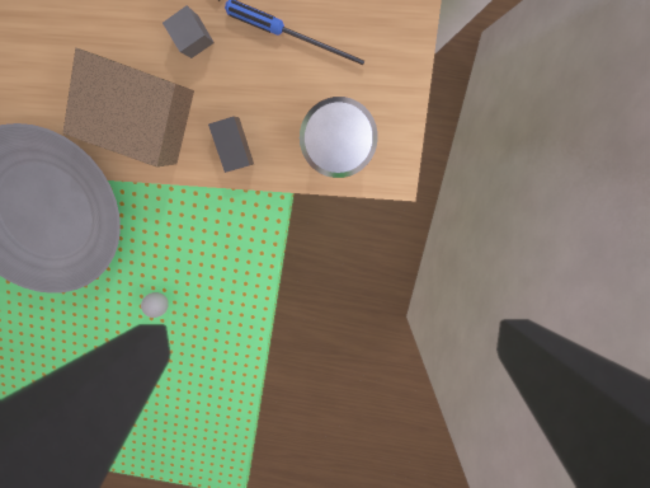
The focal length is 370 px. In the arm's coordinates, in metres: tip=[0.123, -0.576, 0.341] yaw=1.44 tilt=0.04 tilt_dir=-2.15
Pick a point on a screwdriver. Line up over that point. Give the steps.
Screwdriver: pixel (276, 26)
Where the gripper would land: (339, 188)
Gap right in the picture ≈ -0.057 m
Gap up in the picture ≈ 0.149 m
Picture right, in the arm's axes = (cos(yaw), sin(yaw)) = (cos(1.44), sin(1.44)) = (0.130, 0.991)
Picture up, in the arm's axes = (-sin(yaw), cos(yaw)) = (-0.991, 0.130)
Move = gap right × picture right + gap up × picture up = -0.057 × (0.130, 0.991) + 0.149 × (-0.991, 0.130) = (-0.155, -0.037) m
Goal = tip + move = (0.123, -0.576) + (-0.155, -0.037) = (-0.032, -0.613) m
Distance to move = √((-0.155)² + (-0.037)²) = 0.159 m
Lined up before the move (within 0.02 m)? 0.159 ≥ 0.02, so no
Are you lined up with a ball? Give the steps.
Ball: pixel (154, 304)
Where the gripper would land: (339, 188)
Gap right in the picture ≈ -0.203 m
Gap up in the picture ≈ -0.121 m
Picture right, in the arm's axes = (cos(yaw), sin(yaw)) = (cos(1.44), sin(1.44)) = (0.130, 0.991)
Picture up, in the arm's axes = (-sin(yaw), cos(yaw)) = (-0.991, 0.130)
Move = gap right × picture right + gap up × picture up = -0.203 × (0.130, 0.991) + (-0.121) × (-0.991, 0.130) = (0.094, -0.217) m
Goal = tip + move = (0.123, -0.576) + (0.094, -0.217) = (0.217, -0.793) m
Distance to move = √(0.094² + (-0.217)²) = 0.236 m
Lined up (within 0.02 m)? 0.236 ≥ 0.02, so no
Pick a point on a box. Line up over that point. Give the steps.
Box: pixel (126, 109)
Where the gripper would land: (339, 188)
Gap right in the picture ≈ -0.191 m
Gap up in the picture ≈ 0.077 m
Picture right, in the arm's axes = (cos(yaw), sin(yaw)) = (cos(1.44), sin(1.44)) = (0.130, 0.991)
Picture up, in the arm's axes = (-sin(yaw), cos(yaw)) = (-0.991, 0.130)
Move = gap right × picture right + gap up × picture up = -0.191 × (0.130, 0.991) + 0.077 × (-0.991, 0.130) = (-0.101, -0.179) m
Goal = tip + move = (0.123, -0.576) + (-0.101, -0.179) = (0.022, -0.755) m
Distance to move = √((-0.101)² + (-0.179)²) = 0.206 m
Lined up before the move (within 0.02 m)? 0.206 ≥ 0.02, so no
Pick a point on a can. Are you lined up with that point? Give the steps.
Can: pixel (338, 136)
Where the gripper would land: (339, 188)
Gap right in the picture ≈ 0.001 m
Gap up in the picture ≈ 0.049 m
Picture right, in the arm's axes = (cos(yaw), sin(yaw)) = (cos(1.44), sin(1.44)) = (0.130, 0.991)
Picture up, in the arm's axes = (-sin(yaw), cos(yaw)) = (-0.991, 0.130)
Move = gap right × picture right + gap up × picture up = 0.001 × (0.130, 0.991) + 0.049 × (-0.991, 0.130) = (-0.048, 0.007) m
Goal = tip + move = (0.123, -0.576) + (-0.048, 0.007) = (0.075, -0.569) m
Distance to move = √((-0.048)² + 0.007²) = 0.049 m
Lined up (within 0.02 m)? 0.049 ≥ 0.02, so no
